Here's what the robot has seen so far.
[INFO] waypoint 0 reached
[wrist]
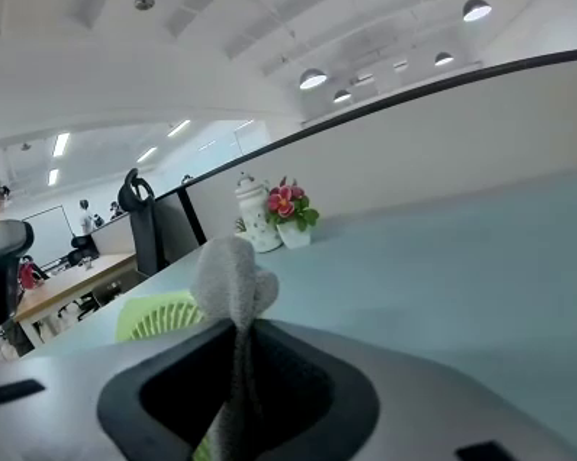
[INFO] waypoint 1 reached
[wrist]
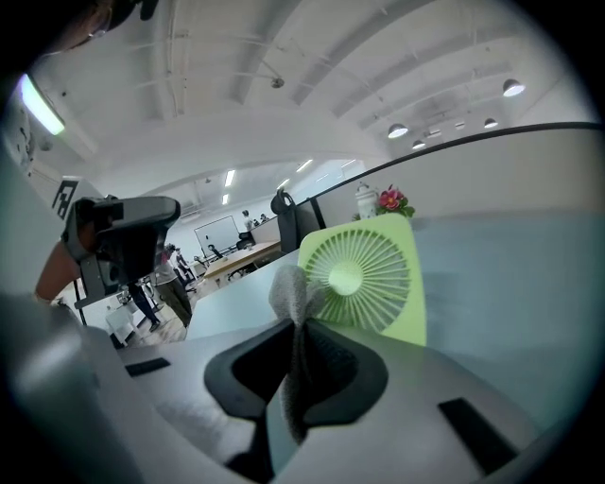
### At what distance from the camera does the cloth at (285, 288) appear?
4.5 inches.

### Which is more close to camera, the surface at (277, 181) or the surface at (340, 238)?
The surface at (340, 238).

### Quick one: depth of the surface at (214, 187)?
154.7 inches.

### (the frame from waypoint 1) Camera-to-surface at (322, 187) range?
208.3 inches.

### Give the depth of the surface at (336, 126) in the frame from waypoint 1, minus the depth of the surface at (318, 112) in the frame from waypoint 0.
-89.1 inches.

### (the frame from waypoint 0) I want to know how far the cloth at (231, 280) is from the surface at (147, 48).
146.0 inches.

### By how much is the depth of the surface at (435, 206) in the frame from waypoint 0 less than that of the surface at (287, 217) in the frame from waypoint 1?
20.7 inches.

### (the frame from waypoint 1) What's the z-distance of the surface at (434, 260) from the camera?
8.2 inches.

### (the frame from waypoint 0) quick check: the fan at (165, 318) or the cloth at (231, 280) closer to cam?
The cloth.

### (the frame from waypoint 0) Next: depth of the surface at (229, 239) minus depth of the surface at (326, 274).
-9.1 inches.

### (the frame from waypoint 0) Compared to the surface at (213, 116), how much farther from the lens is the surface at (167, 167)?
73.3 inches.

